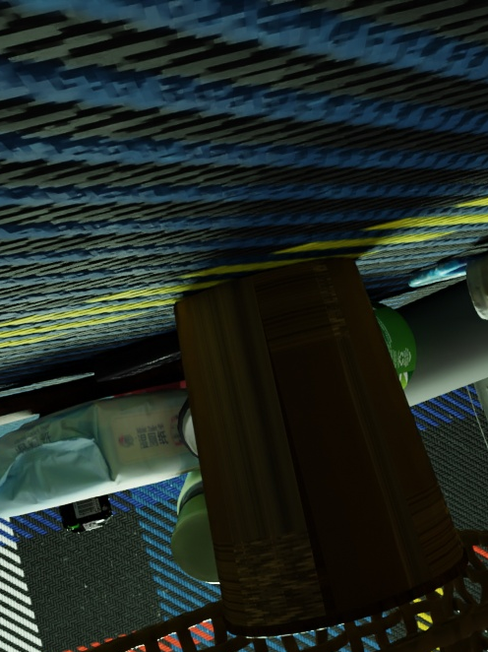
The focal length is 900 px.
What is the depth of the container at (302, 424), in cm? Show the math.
Opposite edges: (261, 273), (354, 620)
Real span: about 19.0 cm
Span in pixels = sqrt((354 - 261)^2 + (620 - 273)^2) = 359 px
Distance from the camera = focal length * real span / span in pixels = 900 * 19.0 / 359 = 47.6 cm
